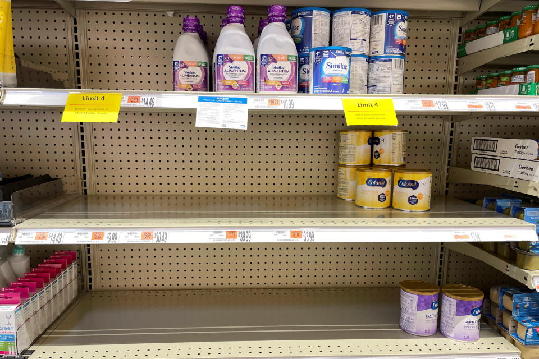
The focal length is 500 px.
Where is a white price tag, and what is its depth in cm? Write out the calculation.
Location: (222, 112)
Endpoints: (196, 111), (247, 113)
Span in pixels = √((247 - 196)² + (113 - 111)²) = 51 px
True span ≈ 13.2 cm
Depth = focal length · true span / span in pixels = 500 · 13.2 / 51 = 129.4 cm
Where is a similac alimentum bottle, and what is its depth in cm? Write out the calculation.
Location: (277, 55)
Endpoints: (275, 5), (279, 91)
Span in pixels = √((279 - 275)² + (91 - 5)²) = 86 px
True span ≈ 23.5 cm
Depth = focal length · true span / span in pixels = 500 · 23.5 / 86 = 136.6 cm
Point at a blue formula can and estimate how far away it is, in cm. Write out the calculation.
Location: (329, 70)
Endpoints: (325, 93), (333, 46)
Span in pixels = √((333 - 325)² + (93 - 46)²) = 48 px
True span ≈ 12.8 cm
Depth = focal length · true span / span in pixels = 500 · 12.8 / 48 = 133.3 cm
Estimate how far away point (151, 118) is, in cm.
172.3
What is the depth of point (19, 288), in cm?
134.8
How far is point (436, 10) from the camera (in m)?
1.718
